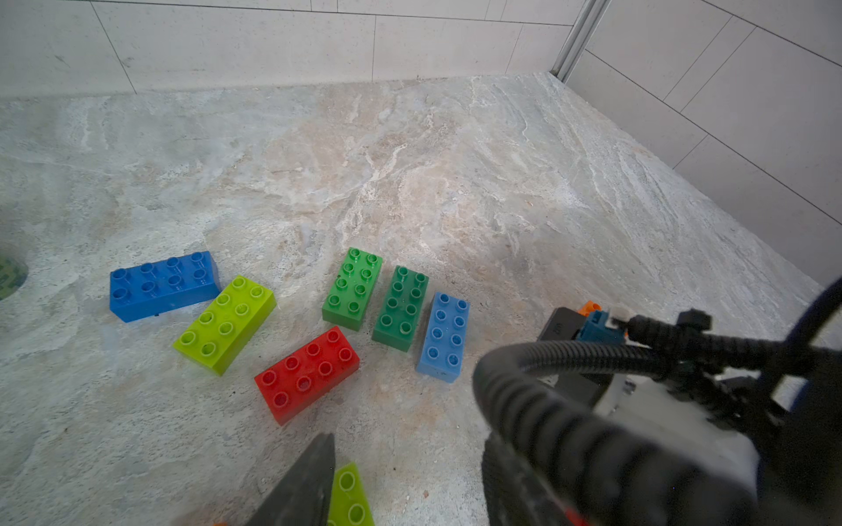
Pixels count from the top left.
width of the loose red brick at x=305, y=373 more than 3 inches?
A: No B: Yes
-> A
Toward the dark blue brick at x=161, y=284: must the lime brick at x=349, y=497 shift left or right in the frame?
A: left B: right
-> A
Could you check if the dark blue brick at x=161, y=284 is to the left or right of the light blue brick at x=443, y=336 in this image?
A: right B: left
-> B
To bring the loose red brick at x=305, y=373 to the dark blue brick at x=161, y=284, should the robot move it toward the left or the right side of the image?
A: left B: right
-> A
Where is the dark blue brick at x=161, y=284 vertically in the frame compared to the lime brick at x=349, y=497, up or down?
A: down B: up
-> B
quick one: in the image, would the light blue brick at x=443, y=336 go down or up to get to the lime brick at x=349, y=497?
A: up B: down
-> B
